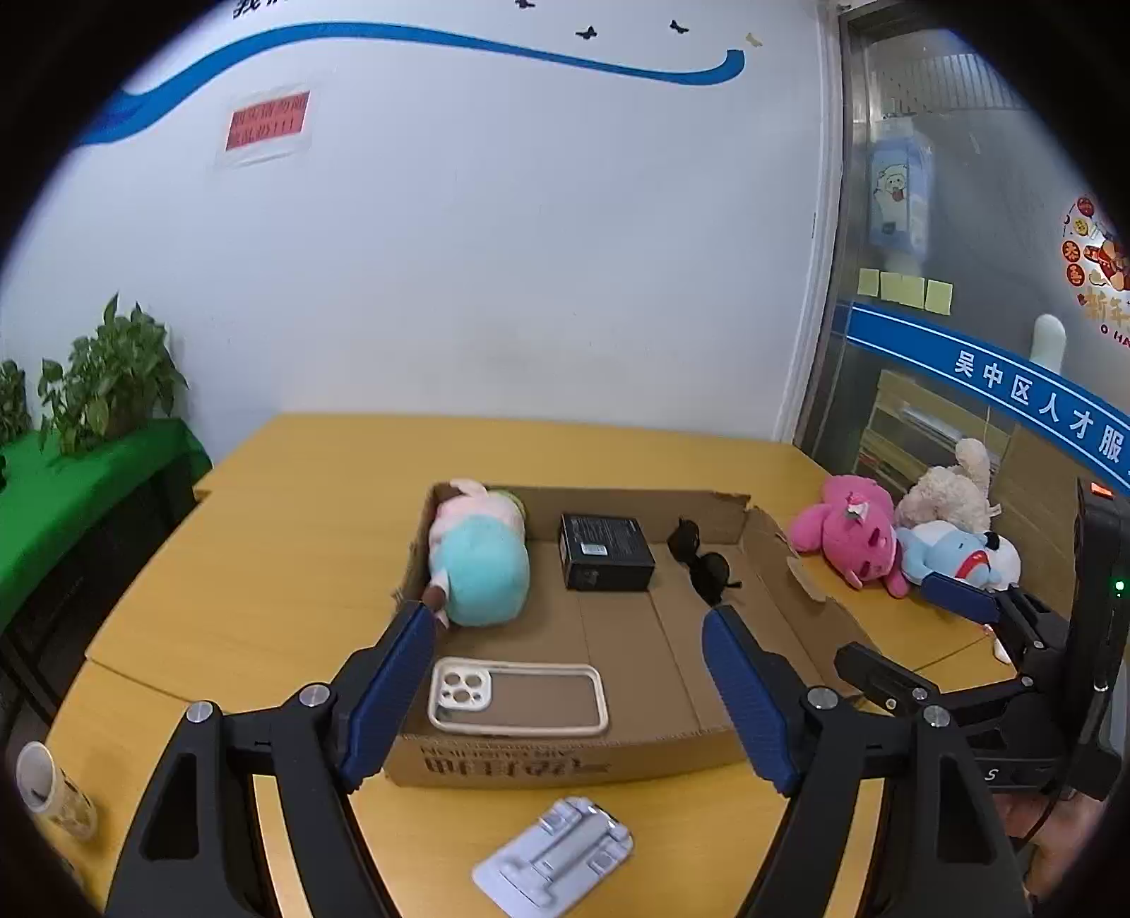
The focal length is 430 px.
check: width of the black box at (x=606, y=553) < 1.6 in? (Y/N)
N
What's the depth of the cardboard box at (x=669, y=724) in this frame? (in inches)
12.7 in
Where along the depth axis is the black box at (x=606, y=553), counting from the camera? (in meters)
0.470 m
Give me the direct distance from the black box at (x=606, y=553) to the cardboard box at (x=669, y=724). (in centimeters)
20.1 cm
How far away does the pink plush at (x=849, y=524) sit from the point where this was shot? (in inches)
20.7 in
